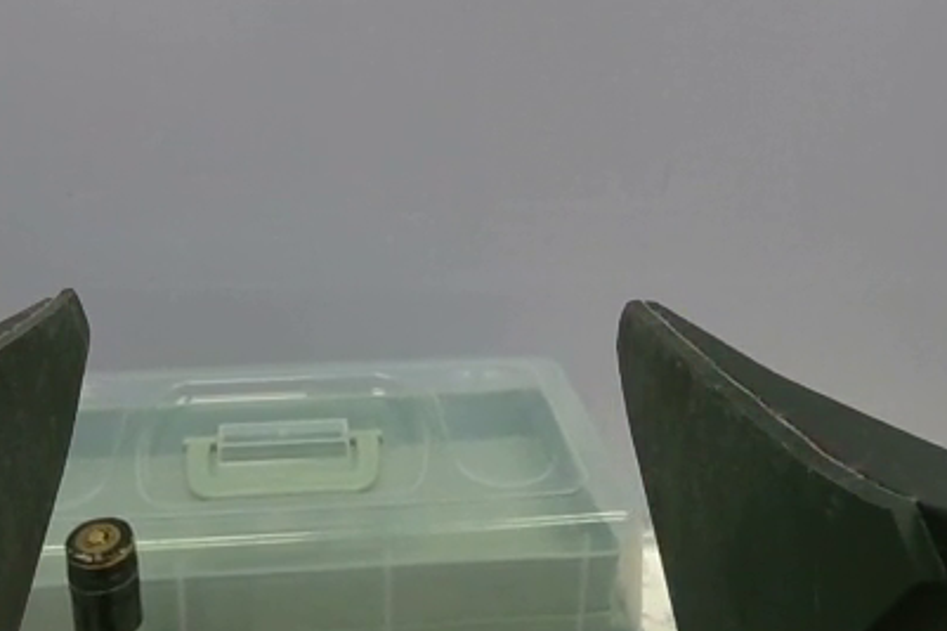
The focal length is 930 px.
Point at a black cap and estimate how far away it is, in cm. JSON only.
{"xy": [98, 549], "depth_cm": 38.2}
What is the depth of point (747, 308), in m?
0.749
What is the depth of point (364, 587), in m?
0.498
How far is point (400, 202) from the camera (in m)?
0.695
